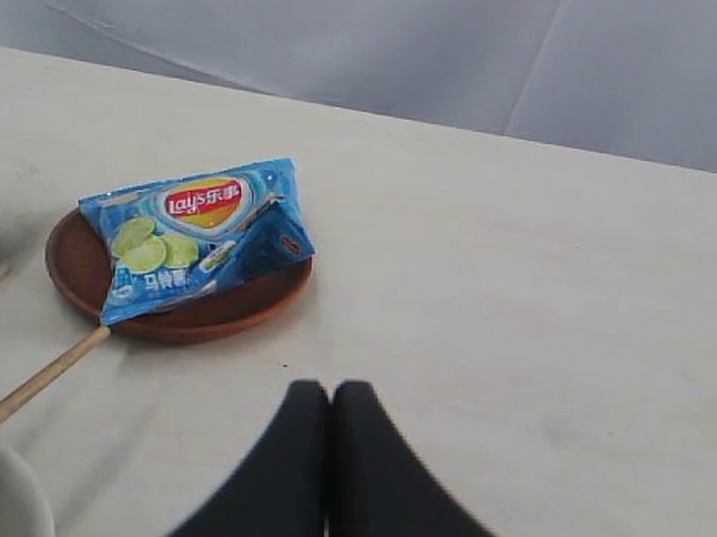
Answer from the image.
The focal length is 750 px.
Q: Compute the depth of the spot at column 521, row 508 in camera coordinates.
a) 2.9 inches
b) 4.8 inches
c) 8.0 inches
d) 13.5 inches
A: d
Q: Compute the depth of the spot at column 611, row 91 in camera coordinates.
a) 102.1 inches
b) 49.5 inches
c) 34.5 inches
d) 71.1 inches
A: c
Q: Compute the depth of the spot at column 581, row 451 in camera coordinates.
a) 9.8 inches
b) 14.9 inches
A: b
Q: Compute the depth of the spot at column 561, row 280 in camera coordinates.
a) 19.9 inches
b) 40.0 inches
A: a
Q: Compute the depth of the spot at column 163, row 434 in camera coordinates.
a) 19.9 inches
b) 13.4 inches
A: b
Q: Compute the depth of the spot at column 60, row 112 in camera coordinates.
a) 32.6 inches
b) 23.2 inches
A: b
